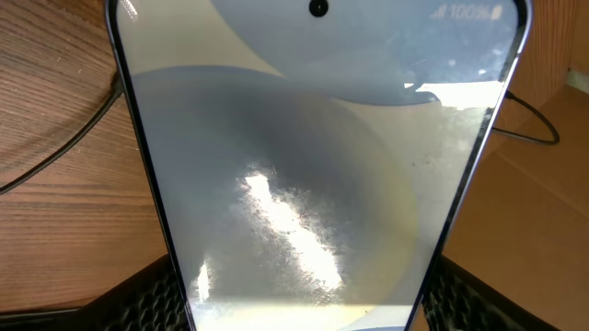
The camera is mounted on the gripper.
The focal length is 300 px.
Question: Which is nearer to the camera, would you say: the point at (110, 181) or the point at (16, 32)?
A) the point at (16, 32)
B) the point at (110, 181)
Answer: A

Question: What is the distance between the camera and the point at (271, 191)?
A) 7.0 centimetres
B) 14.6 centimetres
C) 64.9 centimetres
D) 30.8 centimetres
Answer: A

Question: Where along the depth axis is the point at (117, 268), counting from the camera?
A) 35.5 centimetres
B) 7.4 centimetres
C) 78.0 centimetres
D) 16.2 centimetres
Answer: A

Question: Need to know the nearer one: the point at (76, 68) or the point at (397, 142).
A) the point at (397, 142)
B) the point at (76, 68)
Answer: A

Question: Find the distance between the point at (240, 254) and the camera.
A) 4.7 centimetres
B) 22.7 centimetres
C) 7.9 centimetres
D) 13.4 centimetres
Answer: C

